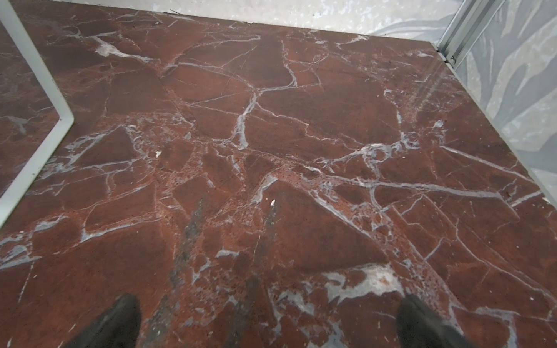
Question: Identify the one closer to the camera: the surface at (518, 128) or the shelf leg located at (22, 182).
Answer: shelf leg located at (22, 182)

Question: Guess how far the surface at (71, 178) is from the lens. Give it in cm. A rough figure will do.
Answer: 19

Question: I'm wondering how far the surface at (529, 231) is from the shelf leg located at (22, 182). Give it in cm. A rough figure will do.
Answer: 39

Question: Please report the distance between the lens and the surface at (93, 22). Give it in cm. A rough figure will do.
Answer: 31

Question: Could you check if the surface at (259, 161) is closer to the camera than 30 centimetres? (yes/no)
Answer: Yes.

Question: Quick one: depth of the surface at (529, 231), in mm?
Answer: 222

